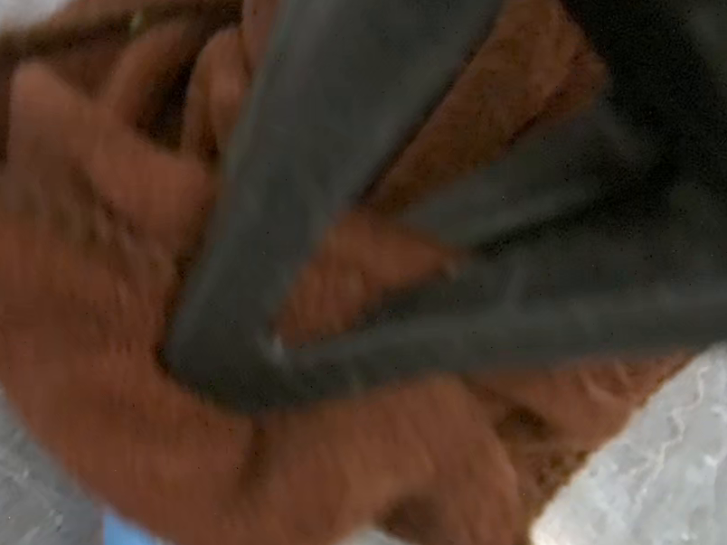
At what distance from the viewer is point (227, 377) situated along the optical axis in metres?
0.078

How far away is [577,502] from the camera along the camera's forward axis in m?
0.128

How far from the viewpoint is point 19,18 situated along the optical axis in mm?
123

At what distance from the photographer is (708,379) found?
0.147 meters

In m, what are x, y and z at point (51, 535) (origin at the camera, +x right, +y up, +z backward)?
(-0.053, -0.042, -0.092)

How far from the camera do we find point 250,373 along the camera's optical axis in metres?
0.078

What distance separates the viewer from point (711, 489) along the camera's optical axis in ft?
0.455

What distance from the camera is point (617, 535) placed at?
0.129 m

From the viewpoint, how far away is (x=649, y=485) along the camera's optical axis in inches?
5.30

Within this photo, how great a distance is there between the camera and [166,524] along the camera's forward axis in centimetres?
7.4
